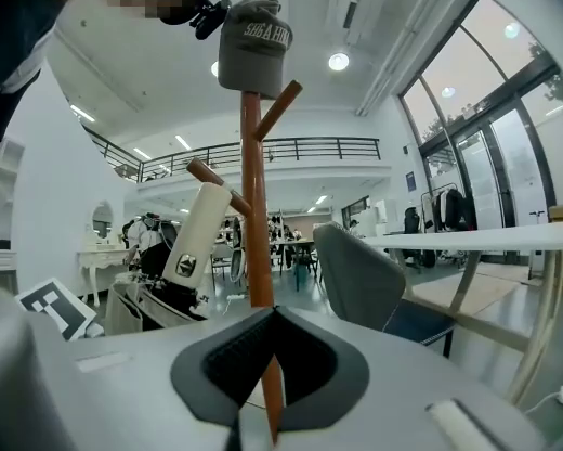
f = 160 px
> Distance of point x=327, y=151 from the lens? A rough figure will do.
About 4.3m
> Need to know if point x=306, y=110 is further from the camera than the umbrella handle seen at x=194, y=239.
Yep
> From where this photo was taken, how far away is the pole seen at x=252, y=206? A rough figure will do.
About 0.2m
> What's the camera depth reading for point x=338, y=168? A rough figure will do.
About 4.1m
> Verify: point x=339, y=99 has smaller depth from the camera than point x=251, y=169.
Nope
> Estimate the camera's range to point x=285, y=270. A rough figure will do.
About 3.7m
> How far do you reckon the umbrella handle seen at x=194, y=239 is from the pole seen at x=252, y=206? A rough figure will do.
About 0.1m
